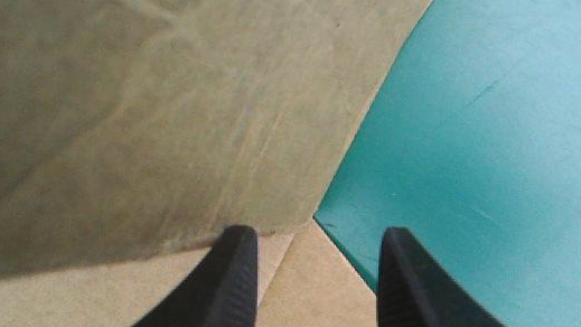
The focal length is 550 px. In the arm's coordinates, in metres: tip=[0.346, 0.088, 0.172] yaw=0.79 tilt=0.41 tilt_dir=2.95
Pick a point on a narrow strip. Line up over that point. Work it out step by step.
Narrow strip: at (324, 309)
Spot straight below the gripper: (372, 198)
Offset right in the image: about -0.018 m
Offset up in the image: about -0.046 m
Image right, in the arm's axes = (cos(yaw), sin(yaw)) = (cos(0.79), sin(0.79)) = (0.704, 0.710)
Image up, in the arm's axes = (-sin(yaw), cos(yaw)) = (-0.710, 0.704)
Move = offset right * image right + offset up * image up = -0.018 * (0.704, 0.710) + (-0.046) * (-0.710, 0.704) = (0.020, -0.045) m
Target = tip + move = (0.346, 0.088) + (0.020, -0.045) = (0.366, 0.043) m
Length of the move = sqrt(0.020^2 + (-0.045)^2) = 0.049 m
Lined up before moving (within 0.02 m)? 0.049 >= 0.02, so no
